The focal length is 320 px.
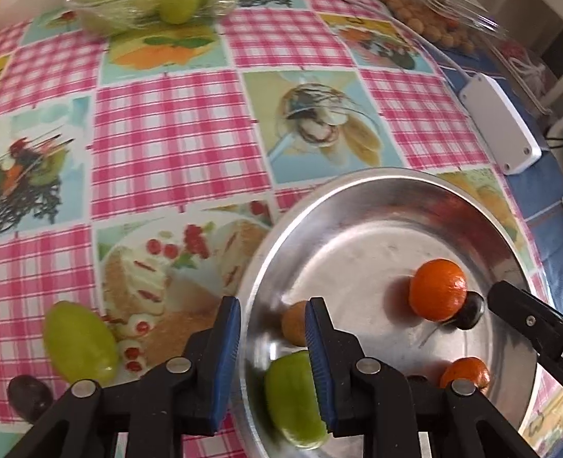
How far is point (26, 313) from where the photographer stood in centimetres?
14.3

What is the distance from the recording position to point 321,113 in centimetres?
24.7

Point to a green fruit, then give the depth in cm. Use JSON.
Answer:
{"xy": [295, 401], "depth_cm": 13.5}

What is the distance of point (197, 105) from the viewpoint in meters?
0.23

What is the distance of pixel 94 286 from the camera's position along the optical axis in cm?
16.2

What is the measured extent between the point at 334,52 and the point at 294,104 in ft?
0.32

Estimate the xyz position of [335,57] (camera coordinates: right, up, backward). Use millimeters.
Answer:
(55, 171, -281)

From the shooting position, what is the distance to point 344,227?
0.20m

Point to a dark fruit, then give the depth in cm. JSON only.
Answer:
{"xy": [29, 398], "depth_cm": 11.0}

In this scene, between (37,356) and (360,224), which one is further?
(360,224)

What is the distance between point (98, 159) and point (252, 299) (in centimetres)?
14.7

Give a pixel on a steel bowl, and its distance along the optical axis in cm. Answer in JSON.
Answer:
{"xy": [367, 189], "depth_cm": 19.2}

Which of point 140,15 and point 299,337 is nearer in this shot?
point 299,337

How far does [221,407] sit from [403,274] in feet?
0.56

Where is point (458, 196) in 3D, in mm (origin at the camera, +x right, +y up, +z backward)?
(128, 22, -203)

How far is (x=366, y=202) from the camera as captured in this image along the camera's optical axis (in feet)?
0.65

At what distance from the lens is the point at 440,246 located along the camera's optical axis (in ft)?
0.72

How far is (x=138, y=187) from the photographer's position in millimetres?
191

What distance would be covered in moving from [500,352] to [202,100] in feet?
1.01

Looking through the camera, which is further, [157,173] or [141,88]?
[141,88]
